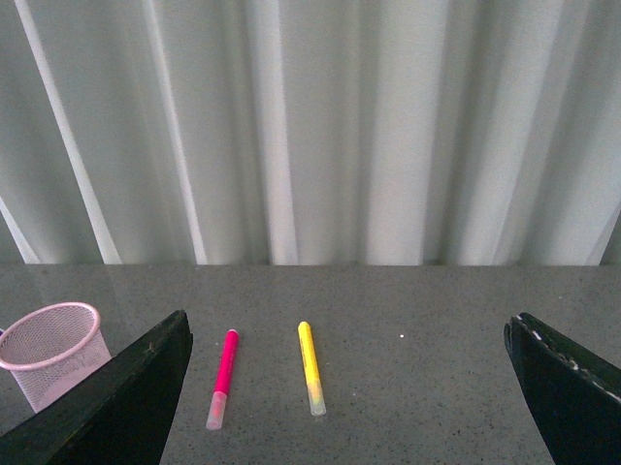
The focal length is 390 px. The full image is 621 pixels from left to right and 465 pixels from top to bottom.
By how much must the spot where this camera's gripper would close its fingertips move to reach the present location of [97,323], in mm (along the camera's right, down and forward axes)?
(-218, 62, 277)

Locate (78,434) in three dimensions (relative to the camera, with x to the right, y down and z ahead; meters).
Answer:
(-0.037, 0.032, 0.061)

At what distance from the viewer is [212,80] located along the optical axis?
520 mm

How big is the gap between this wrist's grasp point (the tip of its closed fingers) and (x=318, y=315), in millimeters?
445

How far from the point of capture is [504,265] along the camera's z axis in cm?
64.1

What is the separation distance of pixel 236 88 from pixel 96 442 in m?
0.54

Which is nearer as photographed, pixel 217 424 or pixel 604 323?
pixel 217 424

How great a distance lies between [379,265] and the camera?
2.110 ft

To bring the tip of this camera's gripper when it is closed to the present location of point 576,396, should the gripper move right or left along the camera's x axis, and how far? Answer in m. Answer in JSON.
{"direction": "right", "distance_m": 0.044}

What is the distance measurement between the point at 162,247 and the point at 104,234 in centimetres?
10.2

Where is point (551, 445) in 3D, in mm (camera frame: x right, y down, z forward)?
(52, 45, 83)

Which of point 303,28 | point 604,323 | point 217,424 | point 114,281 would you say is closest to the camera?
point 217,424

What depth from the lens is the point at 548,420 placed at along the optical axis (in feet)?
0.27

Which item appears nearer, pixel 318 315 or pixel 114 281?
pixel 318 315

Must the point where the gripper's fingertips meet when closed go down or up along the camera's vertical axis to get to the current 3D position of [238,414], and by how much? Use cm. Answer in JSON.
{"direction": "down", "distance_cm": 16.3}

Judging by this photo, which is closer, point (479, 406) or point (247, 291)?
point (479, 406)

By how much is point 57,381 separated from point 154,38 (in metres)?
0.39

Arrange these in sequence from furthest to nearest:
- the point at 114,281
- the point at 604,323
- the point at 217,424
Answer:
the point at 114,281 > the point at 604,323 > the point at 217,424

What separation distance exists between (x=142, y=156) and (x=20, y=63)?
0.19m

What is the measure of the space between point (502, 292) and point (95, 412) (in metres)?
0.60

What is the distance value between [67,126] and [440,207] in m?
0.56

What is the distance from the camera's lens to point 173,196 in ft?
2.16

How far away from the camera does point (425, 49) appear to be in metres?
0.47

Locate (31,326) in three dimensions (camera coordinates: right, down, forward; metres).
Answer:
(-0.278, 0.090, 0.380)

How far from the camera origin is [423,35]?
1.510 feet

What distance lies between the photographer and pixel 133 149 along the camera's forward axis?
0.60 metres

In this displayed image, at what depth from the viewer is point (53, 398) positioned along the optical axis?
364 millimetres
